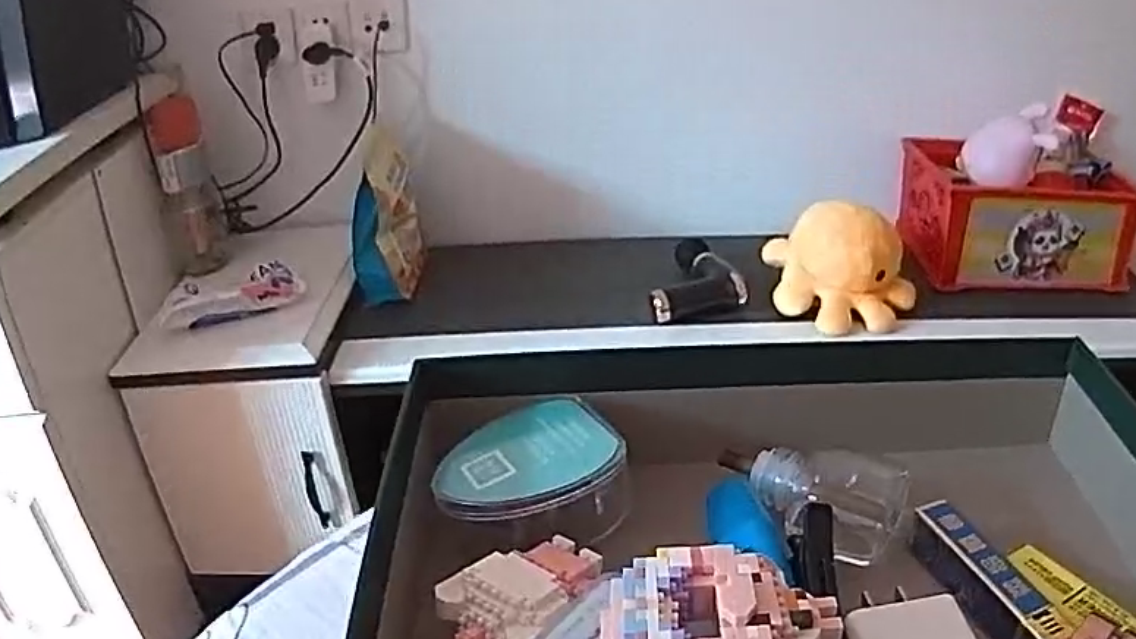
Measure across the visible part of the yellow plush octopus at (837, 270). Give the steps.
Actual span ≈ 16.9 cm
Opposite edges: (774, 285), (901, 256)
Apparent span = sqrt((901 - 774)^2 + (285 - 256)^2) = 130 px
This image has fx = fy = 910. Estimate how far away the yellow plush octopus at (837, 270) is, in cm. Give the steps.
Distance = focal length * actual span / apparent span = 910 * 16.9 / 130 = 118.3 cm
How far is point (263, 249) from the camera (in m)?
1.197
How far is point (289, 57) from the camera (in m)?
1.147
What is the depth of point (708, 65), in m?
1.240
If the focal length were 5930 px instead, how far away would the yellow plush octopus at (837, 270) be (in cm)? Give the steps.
Distance = focal length * actual span / apparent span = 5930 * 16.9 / 130 = 770.9 cm
